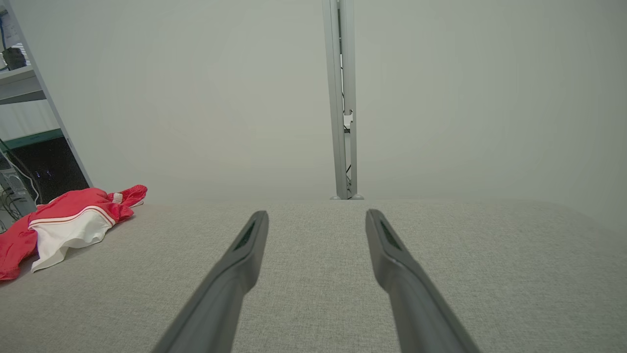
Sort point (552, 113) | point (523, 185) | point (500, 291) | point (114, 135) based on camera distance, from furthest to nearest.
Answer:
point (114, 135) → point (523, 185) → point (552, 113) → point (500, 291)

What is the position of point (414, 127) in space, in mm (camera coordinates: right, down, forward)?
(276, -189, 656)

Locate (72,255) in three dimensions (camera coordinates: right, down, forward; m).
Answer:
(-0.381, 0.094, 0.367)

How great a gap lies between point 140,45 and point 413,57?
0.757m

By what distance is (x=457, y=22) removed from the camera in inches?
21.21

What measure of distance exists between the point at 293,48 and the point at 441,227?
0.559m

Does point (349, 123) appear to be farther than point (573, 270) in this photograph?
Yes

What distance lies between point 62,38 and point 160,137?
1.364 ft

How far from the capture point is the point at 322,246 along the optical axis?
12.79 inches

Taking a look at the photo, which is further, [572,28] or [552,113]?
[552,113]

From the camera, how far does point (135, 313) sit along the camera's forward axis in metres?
0.251

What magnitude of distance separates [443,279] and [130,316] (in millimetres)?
336

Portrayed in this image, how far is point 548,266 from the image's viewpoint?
26.3cm

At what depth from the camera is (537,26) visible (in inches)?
20.04

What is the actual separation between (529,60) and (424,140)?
11.25 inches

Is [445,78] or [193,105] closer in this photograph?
[445,78]

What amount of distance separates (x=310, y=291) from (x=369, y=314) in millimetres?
63

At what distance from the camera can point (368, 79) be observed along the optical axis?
2.061 feet

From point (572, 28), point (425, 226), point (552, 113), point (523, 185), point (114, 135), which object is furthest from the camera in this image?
point (114, 135)

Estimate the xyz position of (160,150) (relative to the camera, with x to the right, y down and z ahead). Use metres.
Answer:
(-0.522, -0.157, 0.814)

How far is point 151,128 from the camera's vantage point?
786 mm

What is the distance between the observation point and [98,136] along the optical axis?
831 mm

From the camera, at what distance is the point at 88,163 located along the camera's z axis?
2.928ft
